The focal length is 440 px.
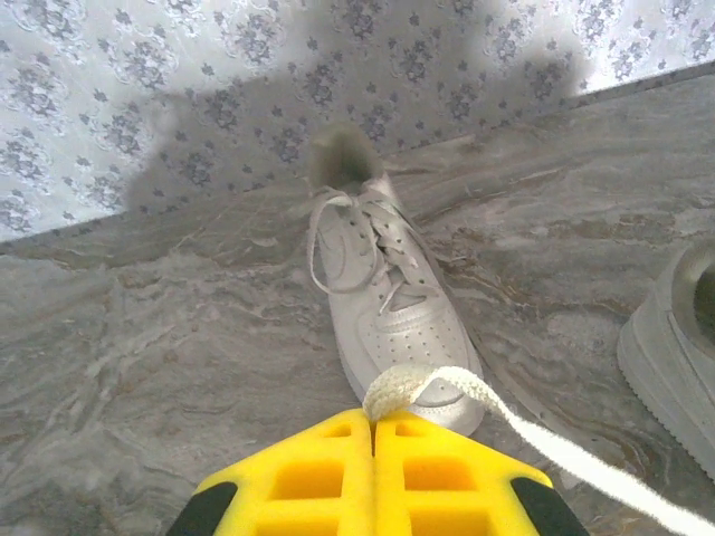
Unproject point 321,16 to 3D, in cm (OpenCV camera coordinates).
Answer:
(-4.4, -26.5, 45.6)

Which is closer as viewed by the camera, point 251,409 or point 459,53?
point 251,409

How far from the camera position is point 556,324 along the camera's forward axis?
0.369 metres

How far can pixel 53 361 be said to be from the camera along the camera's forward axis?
417mm

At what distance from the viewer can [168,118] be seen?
49.3 centimetres

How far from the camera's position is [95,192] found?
53.6 centimetres

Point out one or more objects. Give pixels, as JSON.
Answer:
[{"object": "white lace", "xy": [470, 391]}]

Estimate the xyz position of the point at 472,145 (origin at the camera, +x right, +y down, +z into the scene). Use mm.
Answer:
(138, -156, 555)

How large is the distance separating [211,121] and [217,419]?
13.22 inches

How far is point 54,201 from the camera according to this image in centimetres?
53.2

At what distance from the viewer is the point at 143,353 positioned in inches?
16.06

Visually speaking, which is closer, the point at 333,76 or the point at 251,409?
the point at 251,409

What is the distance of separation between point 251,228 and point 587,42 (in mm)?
476

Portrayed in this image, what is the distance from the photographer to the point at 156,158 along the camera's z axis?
522mm

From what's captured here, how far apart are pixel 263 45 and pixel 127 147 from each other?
0.198 meters

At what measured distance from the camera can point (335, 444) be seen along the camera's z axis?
0.244ft

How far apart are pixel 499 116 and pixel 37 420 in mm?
617
